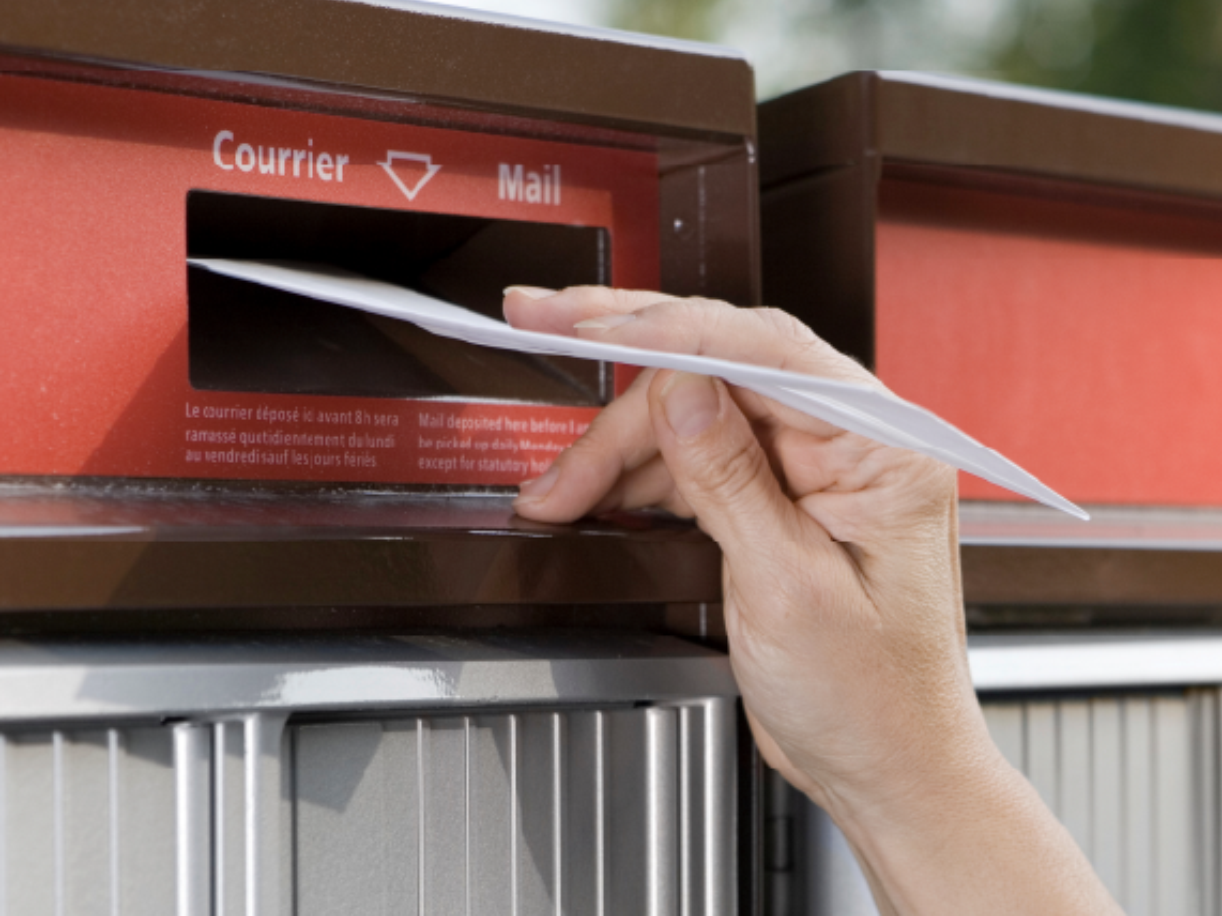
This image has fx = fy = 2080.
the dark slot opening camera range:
636 millimeters
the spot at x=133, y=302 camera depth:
588 millimeters
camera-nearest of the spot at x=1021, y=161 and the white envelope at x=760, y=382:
the white envelope at x=760, y=382
